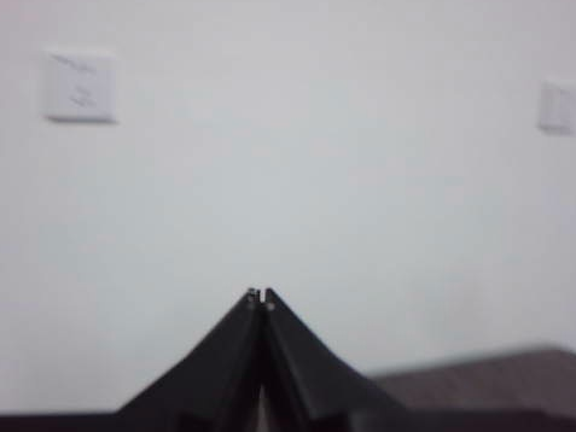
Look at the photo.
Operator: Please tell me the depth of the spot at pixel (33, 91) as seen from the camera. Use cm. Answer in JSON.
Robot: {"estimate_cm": 71.4}
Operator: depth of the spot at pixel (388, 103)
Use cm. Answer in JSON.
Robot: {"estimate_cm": 92.1}
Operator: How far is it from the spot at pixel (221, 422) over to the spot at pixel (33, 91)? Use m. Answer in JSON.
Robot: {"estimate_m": 0.741}
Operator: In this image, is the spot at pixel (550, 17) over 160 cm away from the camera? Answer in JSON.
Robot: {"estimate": false}
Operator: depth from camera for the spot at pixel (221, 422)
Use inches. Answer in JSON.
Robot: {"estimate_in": 3.2}
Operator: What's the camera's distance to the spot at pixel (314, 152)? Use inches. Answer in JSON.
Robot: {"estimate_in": 34.9}
